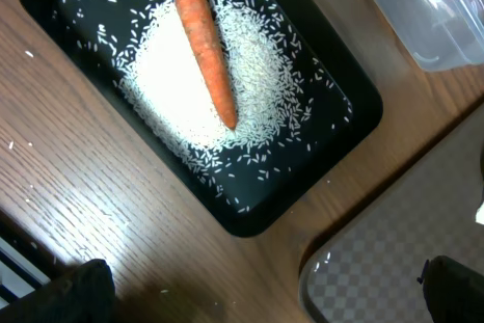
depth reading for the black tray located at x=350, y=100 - 34.3 cm
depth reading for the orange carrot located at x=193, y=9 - 28.0 cm
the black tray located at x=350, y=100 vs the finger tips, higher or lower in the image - Higher
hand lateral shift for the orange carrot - Left 6.1 cm
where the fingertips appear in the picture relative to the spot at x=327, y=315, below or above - Above
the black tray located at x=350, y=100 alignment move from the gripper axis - Right 8.5 cm / down 2.7 cm
